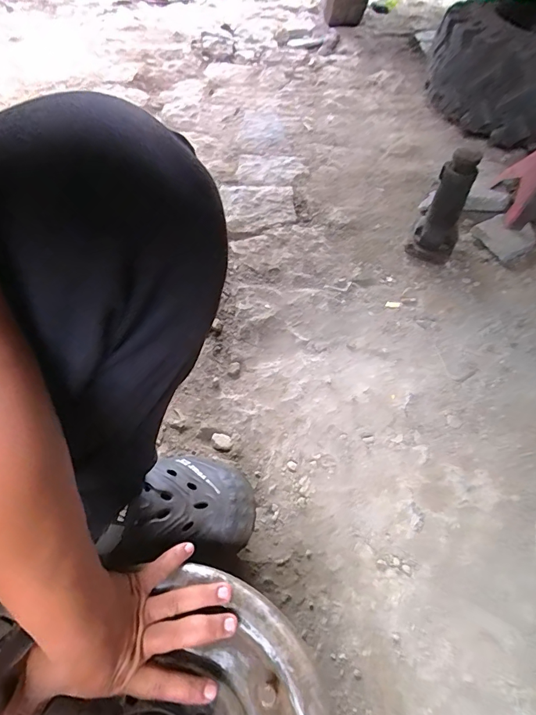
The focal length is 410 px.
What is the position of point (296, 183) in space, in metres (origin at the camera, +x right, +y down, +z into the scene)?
(0.066, -0.409, 0.957)

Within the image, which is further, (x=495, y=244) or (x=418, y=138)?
(x=418, y=138)

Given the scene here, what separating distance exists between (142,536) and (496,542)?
1.373 feet

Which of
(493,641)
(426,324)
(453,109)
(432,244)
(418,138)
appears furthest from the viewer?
(418,138)

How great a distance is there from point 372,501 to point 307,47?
156.3 centimetres

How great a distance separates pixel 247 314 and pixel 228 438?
0.733 feet

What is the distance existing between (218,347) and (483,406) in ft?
1.362

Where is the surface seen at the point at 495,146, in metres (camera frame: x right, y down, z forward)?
(0.583, -0.541, 1.043)

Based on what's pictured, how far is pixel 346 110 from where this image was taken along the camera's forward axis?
1.235 meters

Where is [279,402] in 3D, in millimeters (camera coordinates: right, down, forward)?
(18, 67, 606)

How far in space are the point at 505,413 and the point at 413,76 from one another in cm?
119.3

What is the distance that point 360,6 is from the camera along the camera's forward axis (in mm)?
1494

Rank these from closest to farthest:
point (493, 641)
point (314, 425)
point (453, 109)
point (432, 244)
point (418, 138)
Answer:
point (493, 641)
point (314, 425)
point (432, 244)
point (453, 109)
point (418, 138)

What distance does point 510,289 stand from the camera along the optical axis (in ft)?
2.494

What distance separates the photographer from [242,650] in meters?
0.355

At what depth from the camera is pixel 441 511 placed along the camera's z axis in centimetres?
51.9

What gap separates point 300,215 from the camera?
35.22 inches

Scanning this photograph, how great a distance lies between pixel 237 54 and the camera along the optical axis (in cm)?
142.4

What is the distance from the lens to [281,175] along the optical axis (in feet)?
3.240

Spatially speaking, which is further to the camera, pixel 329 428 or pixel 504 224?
pixel 504 224

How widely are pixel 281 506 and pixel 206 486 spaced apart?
0.112 metres

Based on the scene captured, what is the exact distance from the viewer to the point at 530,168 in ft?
2.693

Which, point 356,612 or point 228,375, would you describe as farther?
point 228,375
